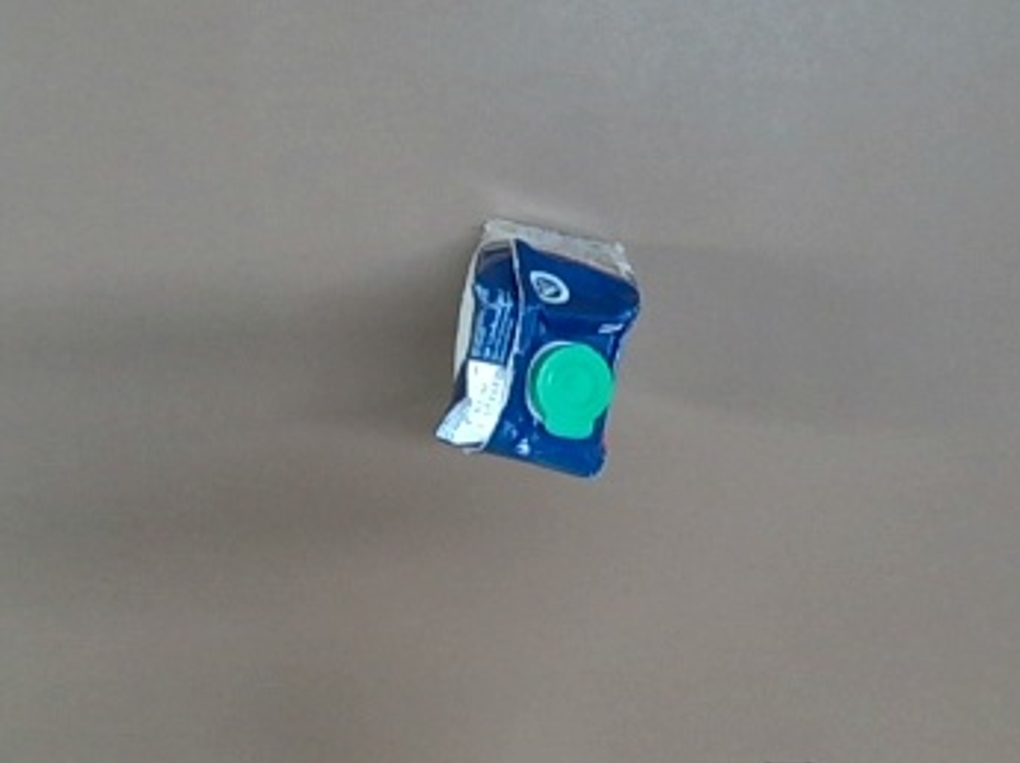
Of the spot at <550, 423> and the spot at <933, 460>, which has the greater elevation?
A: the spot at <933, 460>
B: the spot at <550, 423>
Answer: B
